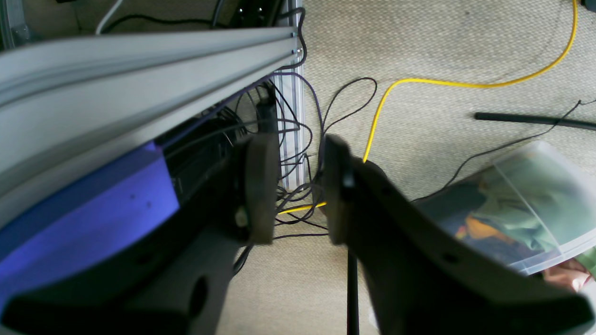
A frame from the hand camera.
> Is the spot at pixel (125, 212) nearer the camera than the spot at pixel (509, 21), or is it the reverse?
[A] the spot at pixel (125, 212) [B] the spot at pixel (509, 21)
[A] the spot at pixel (125, 212)
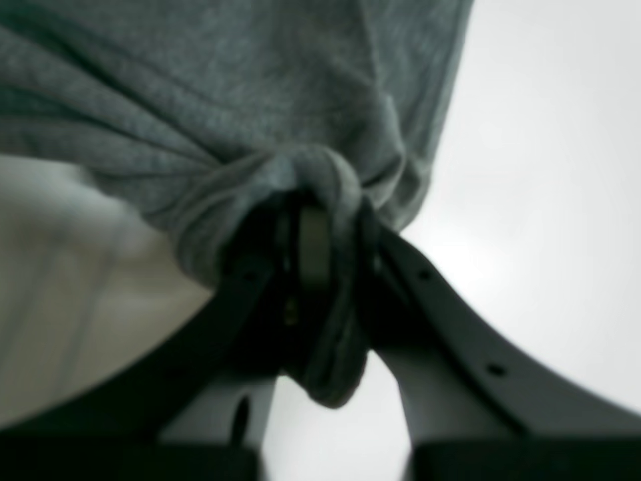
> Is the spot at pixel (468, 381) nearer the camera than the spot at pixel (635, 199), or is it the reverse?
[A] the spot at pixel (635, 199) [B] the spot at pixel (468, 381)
[B] the spot at pixel (468, 381)
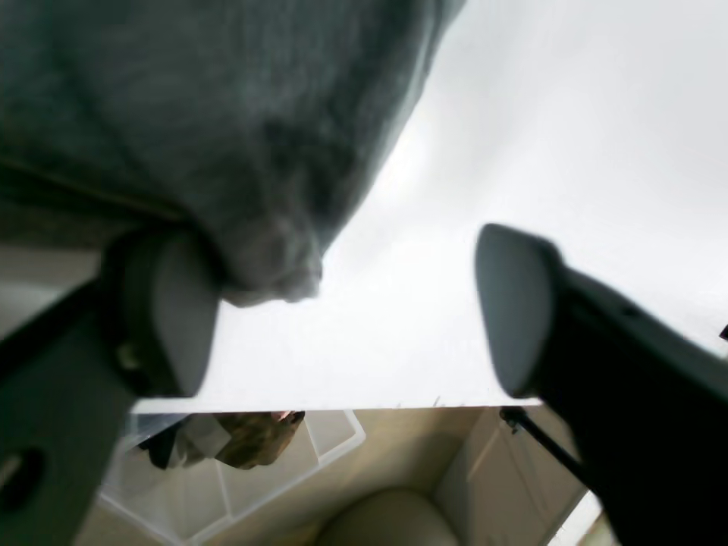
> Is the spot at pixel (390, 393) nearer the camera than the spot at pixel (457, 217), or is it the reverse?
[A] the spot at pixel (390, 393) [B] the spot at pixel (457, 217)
[B] the spot at pixel (457, 217)
